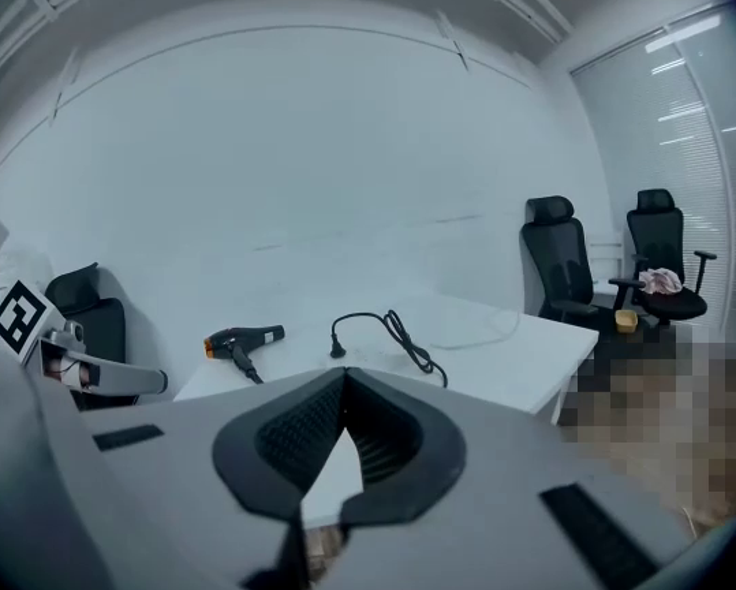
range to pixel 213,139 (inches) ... 19
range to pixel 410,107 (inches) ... 28
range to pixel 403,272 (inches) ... 32
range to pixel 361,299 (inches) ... 30
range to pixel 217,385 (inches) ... 15
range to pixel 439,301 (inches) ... 30
